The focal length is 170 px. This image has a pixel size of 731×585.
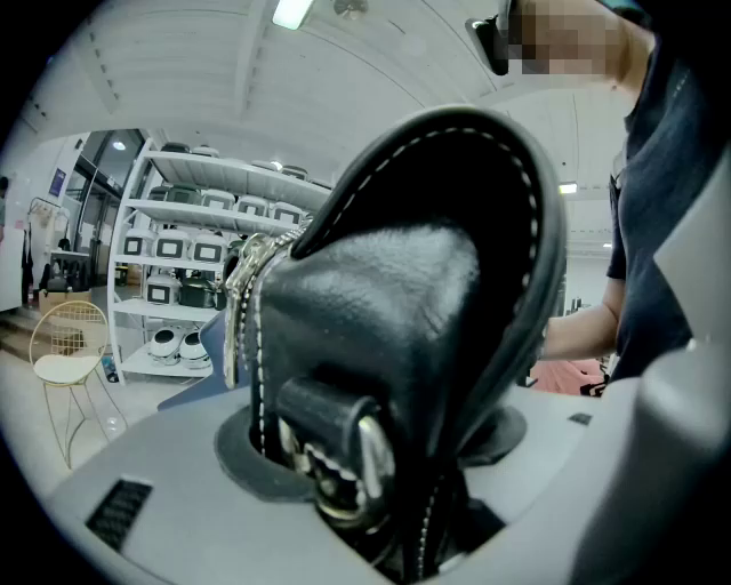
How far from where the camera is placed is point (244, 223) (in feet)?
4.467

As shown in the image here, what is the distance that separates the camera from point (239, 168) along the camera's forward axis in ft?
3.568

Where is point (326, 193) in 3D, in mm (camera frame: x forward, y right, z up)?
(1566, -423, 987)

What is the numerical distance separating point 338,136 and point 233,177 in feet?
5.348

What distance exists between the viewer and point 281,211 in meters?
1.472

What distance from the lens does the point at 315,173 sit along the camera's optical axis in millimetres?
1935

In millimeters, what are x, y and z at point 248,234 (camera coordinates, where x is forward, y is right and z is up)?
(1681, -1364, 653)

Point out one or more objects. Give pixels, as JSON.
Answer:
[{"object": "strap ring", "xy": [372, 457]}]

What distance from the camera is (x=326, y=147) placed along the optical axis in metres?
1.934

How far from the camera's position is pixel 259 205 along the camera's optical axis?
1362 mm

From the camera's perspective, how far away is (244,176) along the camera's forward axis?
3.971 ft

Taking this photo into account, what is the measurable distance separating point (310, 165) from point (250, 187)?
0.881 m

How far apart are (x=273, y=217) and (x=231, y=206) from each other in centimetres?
40.7

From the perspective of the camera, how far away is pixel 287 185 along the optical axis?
141.0cm
